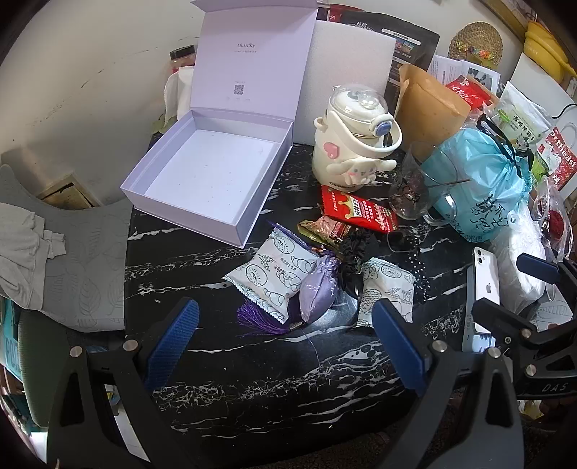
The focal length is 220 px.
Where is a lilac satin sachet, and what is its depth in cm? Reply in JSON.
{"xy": [319, 289], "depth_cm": 24.7}
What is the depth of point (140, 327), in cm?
26.1
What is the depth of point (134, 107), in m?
0.49
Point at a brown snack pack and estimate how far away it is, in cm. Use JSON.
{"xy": [429, 114], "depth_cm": 30.3}
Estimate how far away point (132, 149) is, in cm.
62.2
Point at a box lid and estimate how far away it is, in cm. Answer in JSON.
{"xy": [253, 44], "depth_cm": 29.3}
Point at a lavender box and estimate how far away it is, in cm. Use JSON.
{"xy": [207, 178], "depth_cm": 38.5}
